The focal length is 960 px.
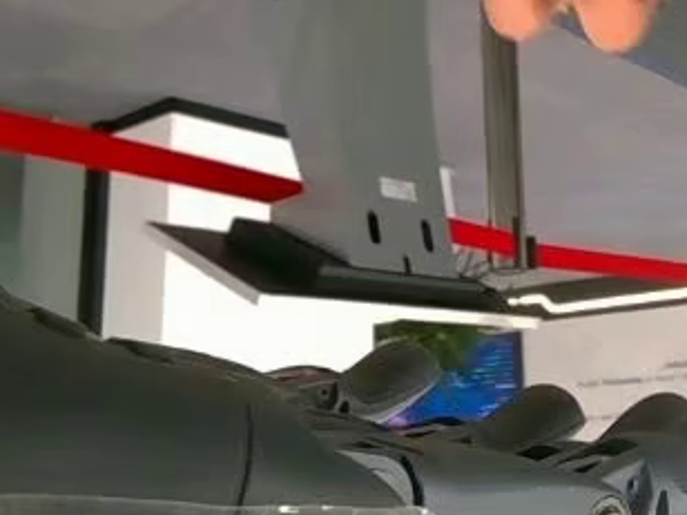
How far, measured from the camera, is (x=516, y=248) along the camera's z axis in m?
1.84

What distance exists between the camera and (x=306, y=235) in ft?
4.46

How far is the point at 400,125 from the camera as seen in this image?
1420 millimetres

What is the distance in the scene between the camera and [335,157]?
4.458 feet

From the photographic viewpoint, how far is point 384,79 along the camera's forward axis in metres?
1.42
